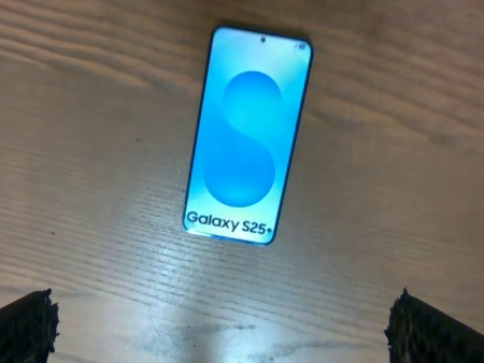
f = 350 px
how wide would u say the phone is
A gripper closing on the phone needs an opening of about 0.074 metres.
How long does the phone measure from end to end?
The true length of the phone, not its pixel size, is 0.156 metres.
